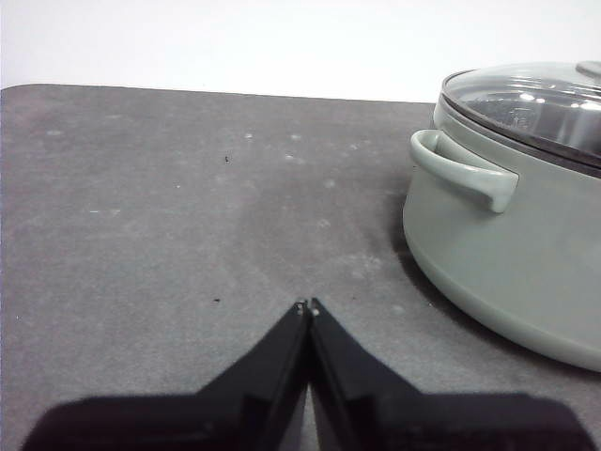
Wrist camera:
1. Distance between the steamer at 507,254 and the surface at 196,301 please
20.8cm.
2. am i right that the surface at 146,169 is further from camera than the steamer at 507,254
(Y/N)
Y.
3. the camera and the surface at 524,179 more than 18cm apart? (Y/N)
Y.
4. Is it the surface at 196,301 or the surface at 300,82 that's closer to the camera?
The surface at 196,301.
5. What's the spatial distance between the surface at 146,169 and the surface at 385,88?
50.2cm.
6. The surface at 524,179 to the surface at 38,305, how far?
31.5cm.
7. What's the z-distance of the surface at 333,110 from the camera?
71.7cm.
8. I need the actual distance from the surface at 300,82 to the surface at 333,110, not the on-screen one.
10.3cm.
